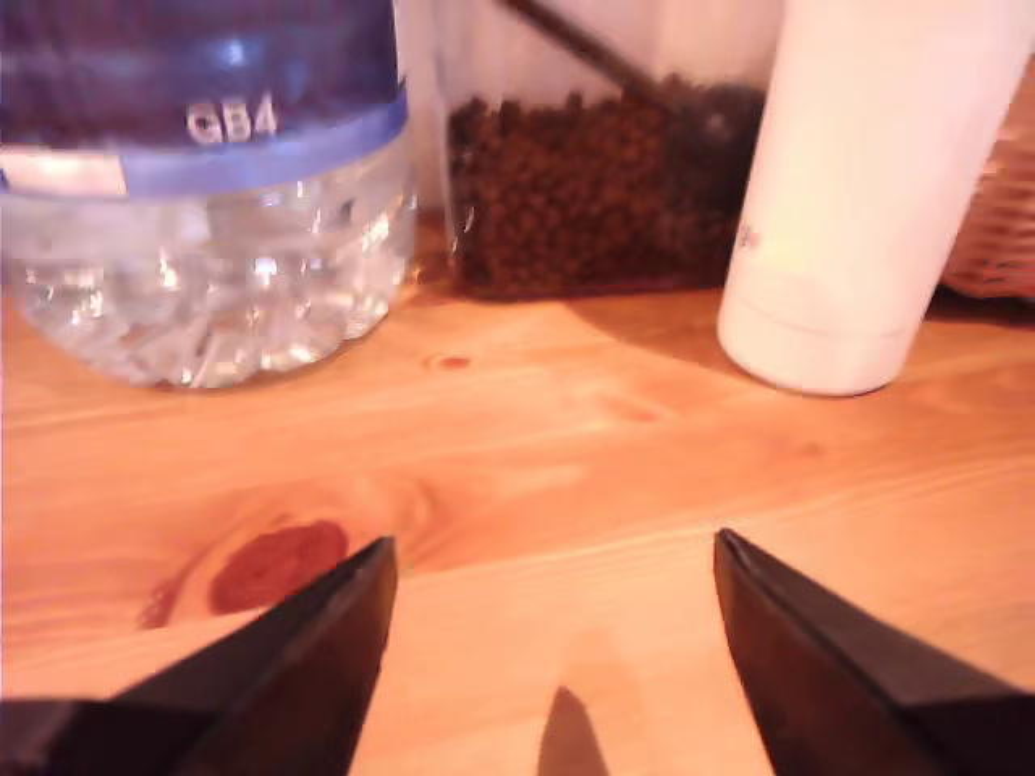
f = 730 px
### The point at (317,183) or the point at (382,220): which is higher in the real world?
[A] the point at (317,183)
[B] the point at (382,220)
[A] the point at (317,183)

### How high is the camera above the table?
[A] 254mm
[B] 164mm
[B] 164mm

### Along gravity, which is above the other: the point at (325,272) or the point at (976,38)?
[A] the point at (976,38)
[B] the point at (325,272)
[A] the point at (976,38)

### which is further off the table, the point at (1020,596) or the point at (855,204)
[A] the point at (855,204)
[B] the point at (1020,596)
[A] the point at (855,204)

